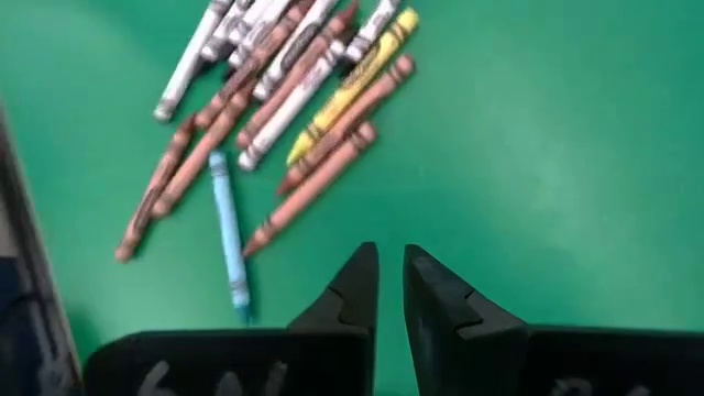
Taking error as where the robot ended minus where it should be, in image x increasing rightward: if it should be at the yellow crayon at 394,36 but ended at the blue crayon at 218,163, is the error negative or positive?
negative
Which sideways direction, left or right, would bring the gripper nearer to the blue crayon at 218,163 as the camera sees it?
left
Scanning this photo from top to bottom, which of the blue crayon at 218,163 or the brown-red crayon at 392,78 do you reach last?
the blue crayon
